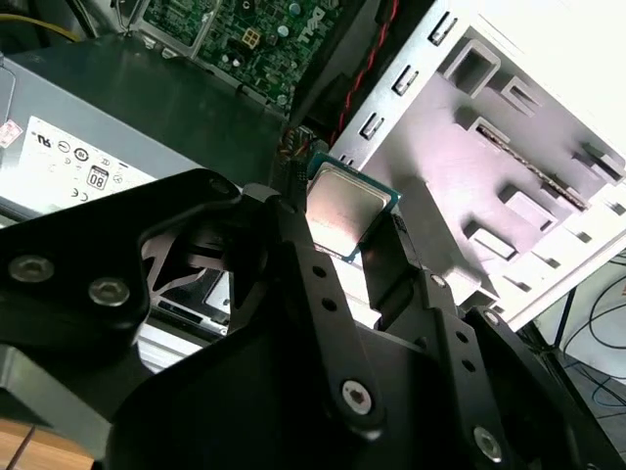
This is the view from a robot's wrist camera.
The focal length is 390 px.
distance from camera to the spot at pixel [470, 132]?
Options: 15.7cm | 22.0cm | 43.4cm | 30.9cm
30.9cm
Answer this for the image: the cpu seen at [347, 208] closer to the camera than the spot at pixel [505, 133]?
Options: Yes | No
Yes
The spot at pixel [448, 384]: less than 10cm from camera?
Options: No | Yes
Yes
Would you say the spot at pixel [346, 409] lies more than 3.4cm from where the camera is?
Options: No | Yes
Yes
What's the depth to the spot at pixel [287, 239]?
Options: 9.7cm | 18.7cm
9.7cm
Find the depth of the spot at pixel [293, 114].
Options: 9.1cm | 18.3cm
18.3cm
